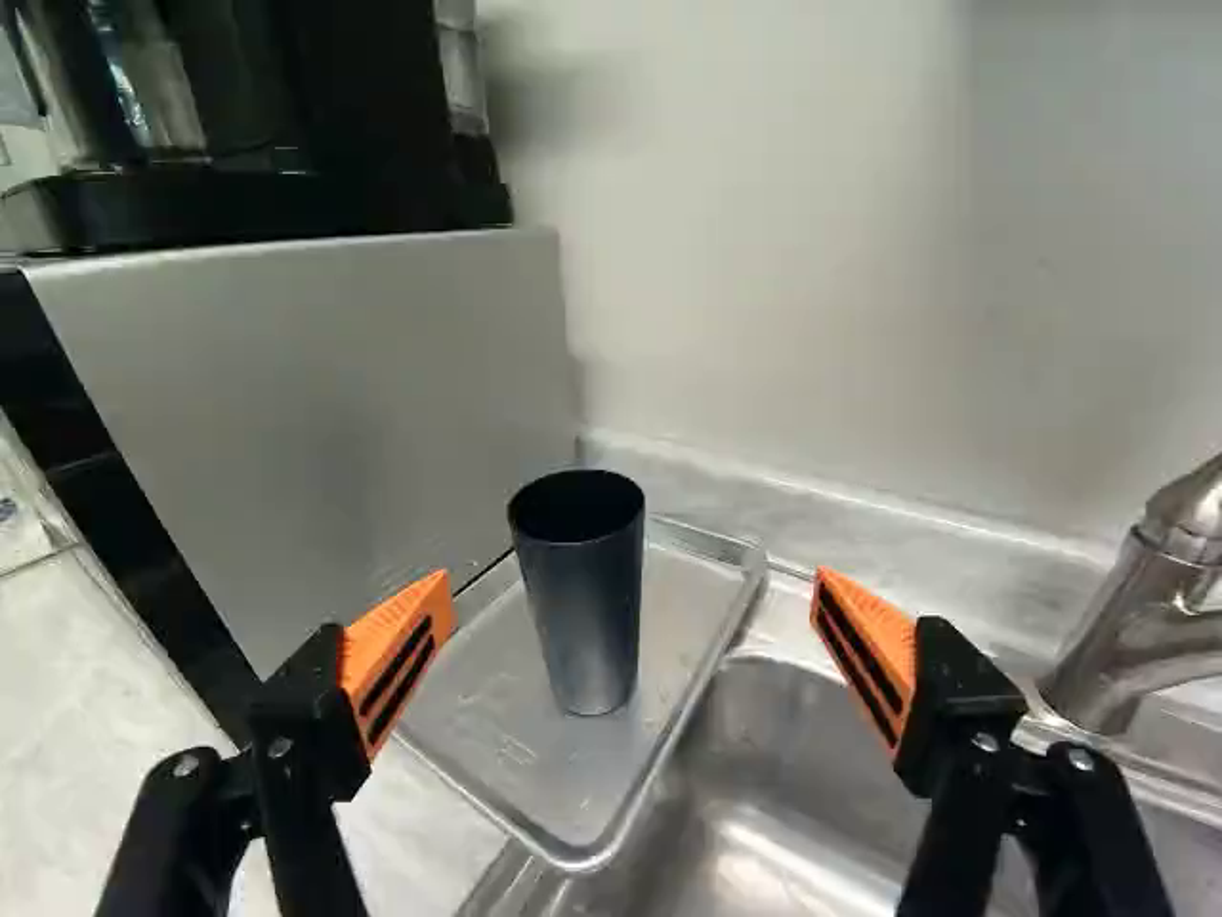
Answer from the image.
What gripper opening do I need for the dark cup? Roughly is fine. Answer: Close to 74 mm.
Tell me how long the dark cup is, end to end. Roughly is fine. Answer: Maybe 184 mm.
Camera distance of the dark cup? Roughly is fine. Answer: Roughly 274 mm from the viewpoint.
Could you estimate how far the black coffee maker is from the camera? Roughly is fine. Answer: Close to 246 mm.
